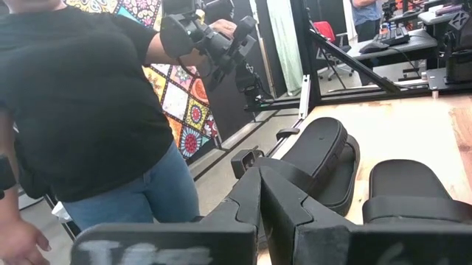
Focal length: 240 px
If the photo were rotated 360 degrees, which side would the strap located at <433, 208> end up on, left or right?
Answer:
right
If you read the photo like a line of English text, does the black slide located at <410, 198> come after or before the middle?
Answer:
after
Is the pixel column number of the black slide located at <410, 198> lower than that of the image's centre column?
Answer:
no
